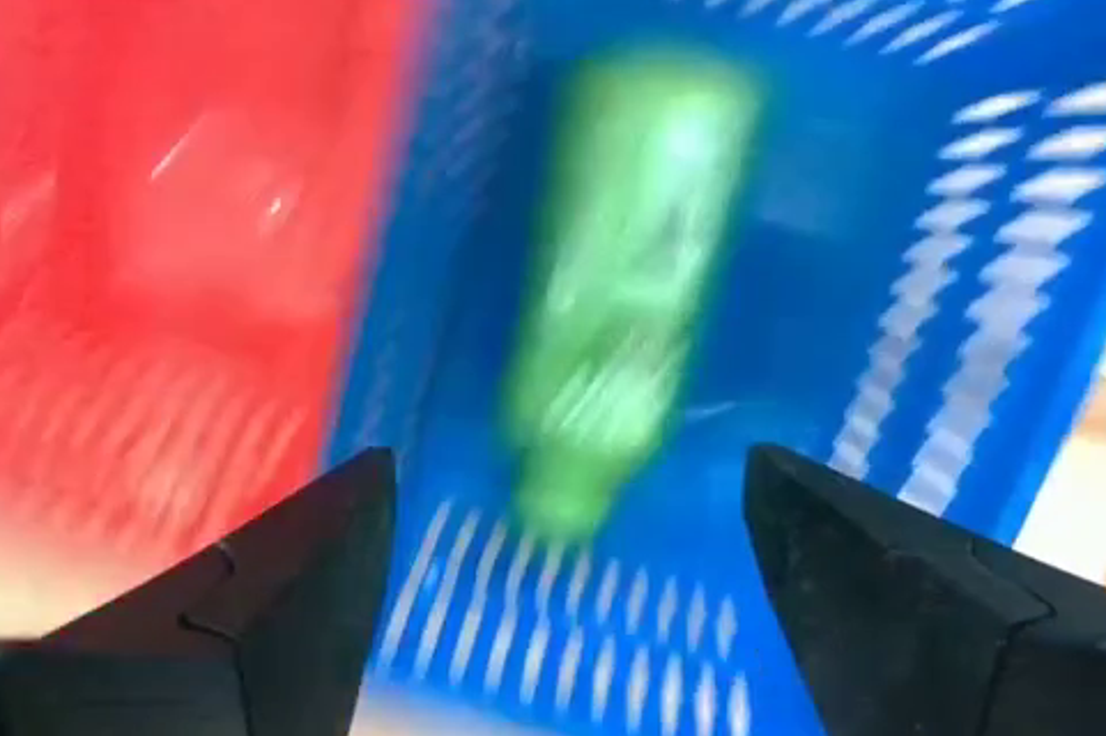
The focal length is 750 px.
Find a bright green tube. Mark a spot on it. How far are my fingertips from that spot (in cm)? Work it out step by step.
Where the fingertips would meet: pixel (587, 487), depth ~ 10.9 cm
Bright green tube: pixel (624, 295), depth ~ 14.4 cm
Forward = object depth - fingertip depth = 14.4 - 10.9 = 3.5 cm
Right of the fingertips ~ 1.0 cm
Down from the fingertips ~ -3.1 cm
Total distance = sqrt(forward**2 + right**2 + down**2) = sqrt(3.5**2 + 1.0**2 + (-3.1)**2) = 4.8 cm
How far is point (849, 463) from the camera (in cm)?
16.7
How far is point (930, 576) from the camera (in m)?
0.067
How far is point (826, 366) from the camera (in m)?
0.167
